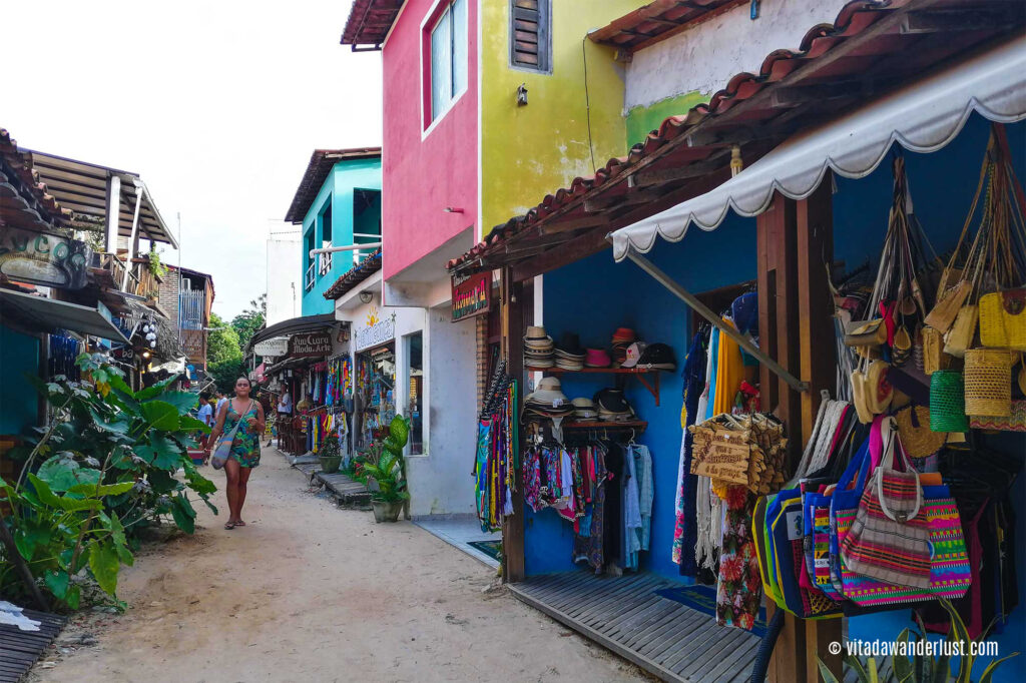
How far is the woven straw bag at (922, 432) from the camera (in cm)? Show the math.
Edges: (909, 406), (930, 456)
Real size ≈ 21.0 cm
Apparent size = √((930 − 909)² + (456 − 406)²) = 54 px
Focal length ≈ 790 px
Depth = focal length × real size ÷ apparent size = 790 × 21.0 ÷ 54 = 307.2 cm
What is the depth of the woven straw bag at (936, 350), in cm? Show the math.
Edges: (927, 326), (931, 374)
Real size ≈ 17.3 cm
Apparent size = √((931 − 927)² + (374 − 326)²) = 48 px
Depth = focal length × real size ÷ apparent size = 790 × 17.3 ÷ 48 = 284.7 cm
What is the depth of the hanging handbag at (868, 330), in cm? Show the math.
Edges: (844, 338), (887, 330)
Real size ≈ 17.5 cm
Apparent size = √((887 − 844)² + (338 − 330)²) = 44 px
Depth = focal length × real size ÷ apparent size = 790 × 17.5 ÷ 44 = 314.2 cm
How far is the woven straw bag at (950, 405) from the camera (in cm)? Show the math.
Edges: (945, 369), (950, 433)
Real size ≈ 22.2 cm
Apparent size = √((950 − 945)² + (433 − 369)²) = 64 px
Depth = focal length × real size ÷ apparent size = 790 × 22.2 ÷ 64 = 274.0 cm
